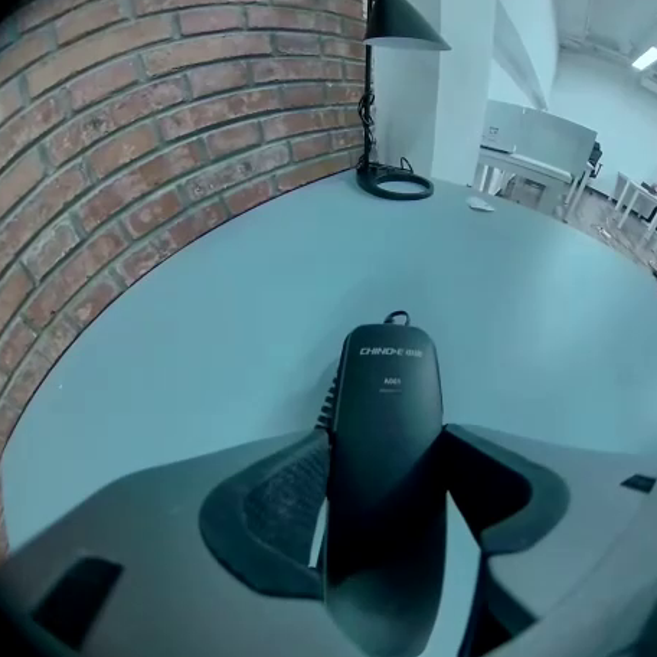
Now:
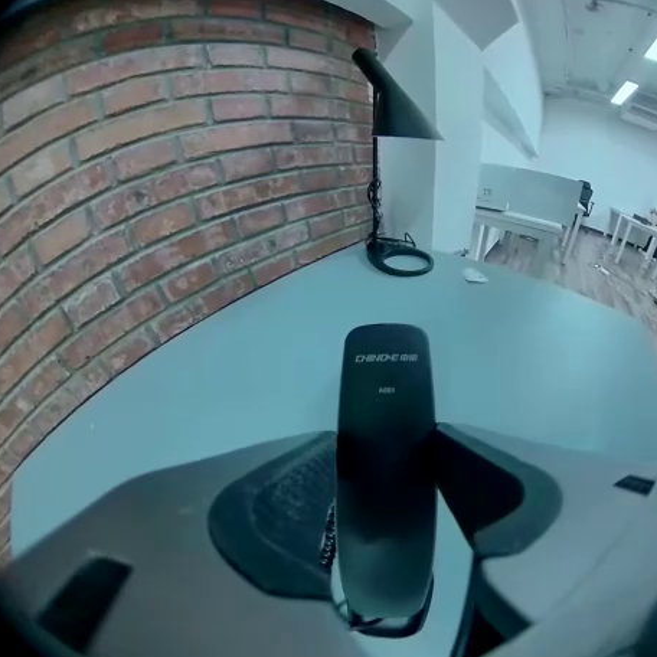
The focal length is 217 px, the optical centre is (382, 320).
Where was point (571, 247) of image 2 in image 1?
[574, 205]
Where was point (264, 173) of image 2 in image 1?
[238, 87]
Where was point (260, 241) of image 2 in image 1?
[232, 163]
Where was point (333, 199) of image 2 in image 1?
[319, 118]
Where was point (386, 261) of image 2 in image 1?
[379, 185]
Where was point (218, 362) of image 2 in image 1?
[183, 297]
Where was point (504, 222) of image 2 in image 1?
[511, 164]
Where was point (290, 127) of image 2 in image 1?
[269, 39]
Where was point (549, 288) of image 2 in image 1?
[558, 227]
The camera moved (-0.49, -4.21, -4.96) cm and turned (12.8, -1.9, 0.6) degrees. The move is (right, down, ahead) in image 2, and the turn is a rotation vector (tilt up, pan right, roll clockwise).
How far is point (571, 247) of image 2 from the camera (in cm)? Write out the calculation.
Same point in image 1: (574, 205)
Lens distortion: too large to triangulate
Depth ~ 299.5 cm
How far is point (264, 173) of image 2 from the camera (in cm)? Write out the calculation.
Same point in image 1: (238, 87)
Lens distortion: too large to triangulate
Depth ~ 36.5 cm
